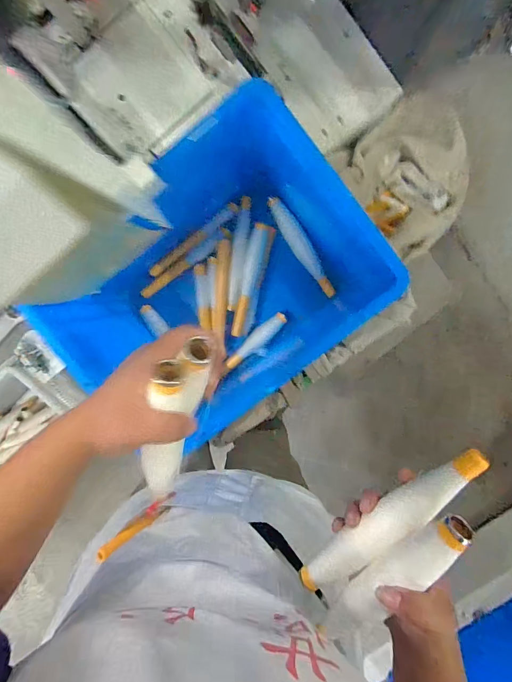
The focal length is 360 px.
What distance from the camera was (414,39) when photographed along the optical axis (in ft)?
3.413

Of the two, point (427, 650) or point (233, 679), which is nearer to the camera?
point (233, 679)

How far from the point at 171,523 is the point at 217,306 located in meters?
0.372

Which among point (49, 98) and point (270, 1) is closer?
point (49, 98)

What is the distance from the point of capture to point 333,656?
0.799 feet

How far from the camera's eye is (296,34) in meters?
0.896

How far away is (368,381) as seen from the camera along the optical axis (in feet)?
4.143

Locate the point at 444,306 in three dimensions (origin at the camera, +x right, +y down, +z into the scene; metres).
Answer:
(0.623, -0.114, 1.207)

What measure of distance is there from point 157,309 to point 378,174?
0.765 metres

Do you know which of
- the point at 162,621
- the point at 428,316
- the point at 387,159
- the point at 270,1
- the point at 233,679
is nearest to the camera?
the point at 233,679

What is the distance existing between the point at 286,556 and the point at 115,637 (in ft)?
0.859

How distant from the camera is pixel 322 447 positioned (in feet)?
4.286

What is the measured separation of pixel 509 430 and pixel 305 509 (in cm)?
104.7

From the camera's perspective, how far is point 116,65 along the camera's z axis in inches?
38.31

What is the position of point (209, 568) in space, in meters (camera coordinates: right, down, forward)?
(-0.045, 0.222, 0.355)

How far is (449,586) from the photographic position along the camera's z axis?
1206 mm

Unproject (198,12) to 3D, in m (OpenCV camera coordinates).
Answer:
(-0.130, -0.741, 0.822)

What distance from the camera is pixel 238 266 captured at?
0.665 meters

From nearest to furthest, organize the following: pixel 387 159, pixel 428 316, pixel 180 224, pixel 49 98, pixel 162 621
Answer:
pixel 162 621 < pixel 49 98 < pixel 180 224 < pixel 387 159 < pixel 428 316

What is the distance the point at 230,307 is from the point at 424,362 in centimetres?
87.4

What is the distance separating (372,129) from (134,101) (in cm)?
64.0

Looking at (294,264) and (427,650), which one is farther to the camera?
(294,264)

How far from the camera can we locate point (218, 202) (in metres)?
0.661
